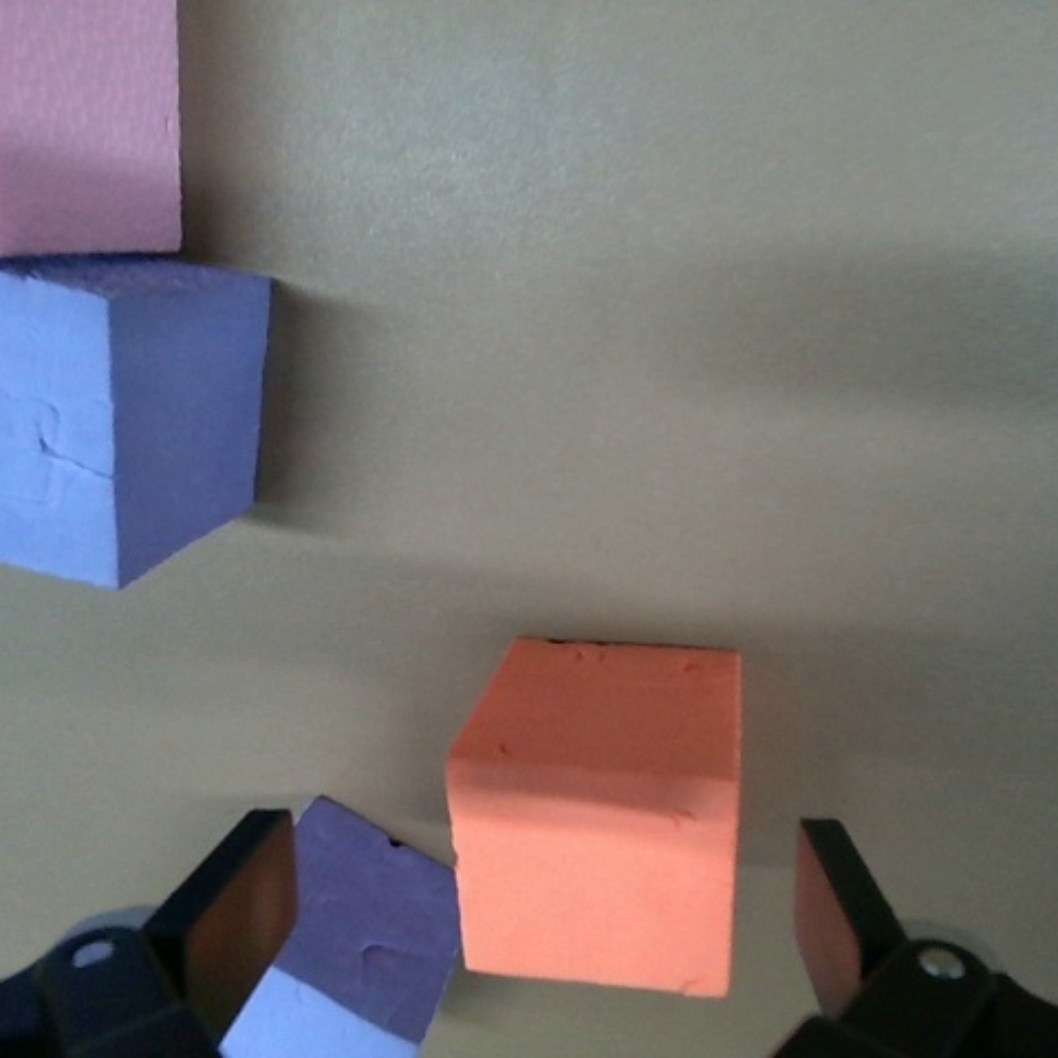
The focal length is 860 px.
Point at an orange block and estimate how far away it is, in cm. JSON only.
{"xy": [596, 759], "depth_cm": 18.1}
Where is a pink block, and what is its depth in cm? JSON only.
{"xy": [31, 109], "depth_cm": 15.9}
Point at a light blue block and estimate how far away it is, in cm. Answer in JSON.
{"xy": [76, 395], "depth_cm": 16.5}
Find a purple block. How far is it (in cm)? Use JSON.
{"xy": [375, 942], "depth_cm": 23.3}
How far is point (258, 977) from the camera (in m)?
0.136
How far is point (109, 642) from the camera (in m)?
0.255
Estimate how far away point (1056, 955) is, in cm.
24.7
